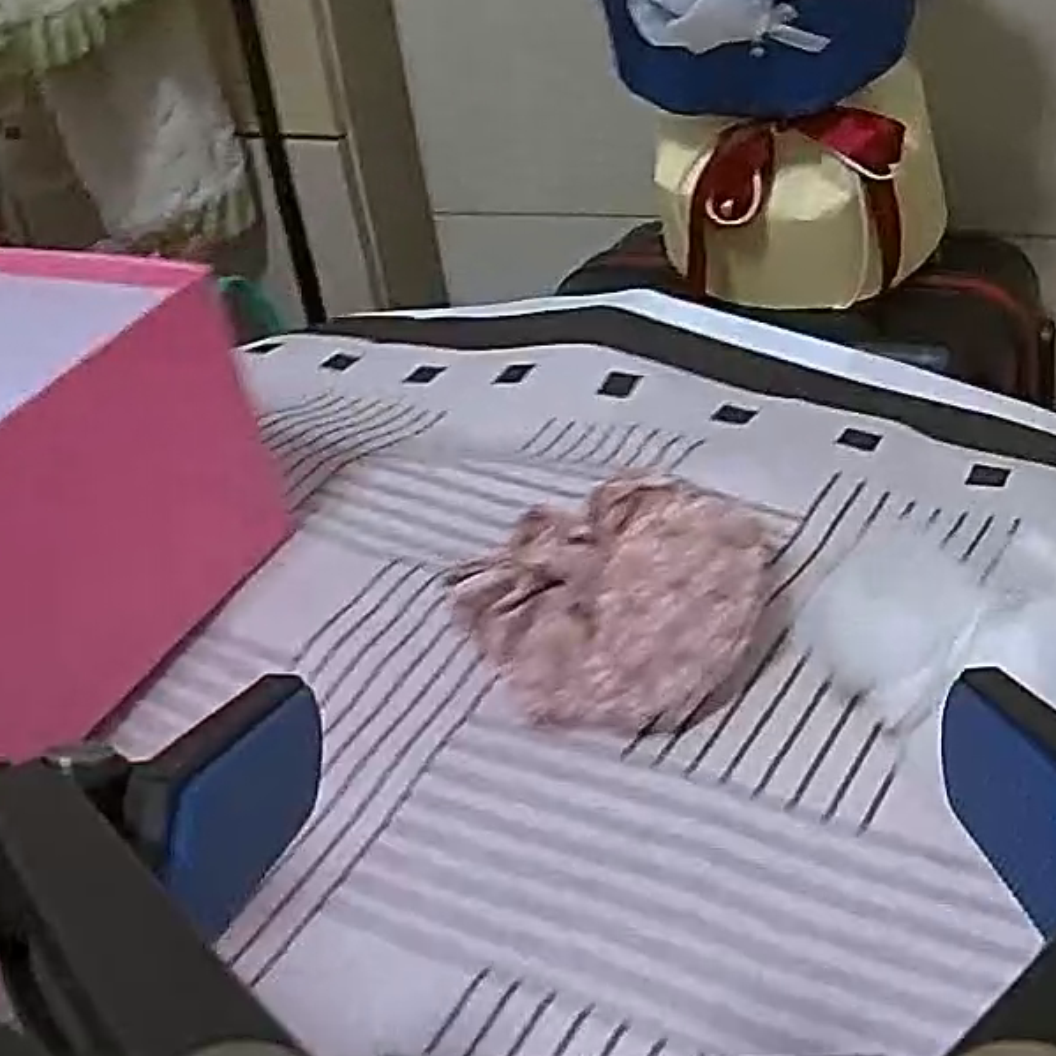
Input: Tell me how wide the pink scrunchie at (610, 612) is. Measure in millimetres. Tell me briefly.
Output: The true width of the pink scrunchie at (610, 612) is 88 mm.
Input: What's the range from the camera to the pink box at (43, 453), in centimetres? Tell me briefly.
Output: The camera is separated from the pink box at (43, 453) by 37.1 cm.
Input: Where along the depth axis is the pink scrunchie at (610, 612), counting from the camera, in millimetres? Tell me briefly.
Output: The distance between the lens and the pink scrunchie at (610, 612) is 373 mm.
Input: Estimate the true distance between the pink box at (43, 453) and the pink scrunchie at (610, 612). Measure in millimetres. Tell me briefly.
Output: distance from the pink box at (43, 453) to the pink scrunchie at (610, 612) is roughly 177 mm
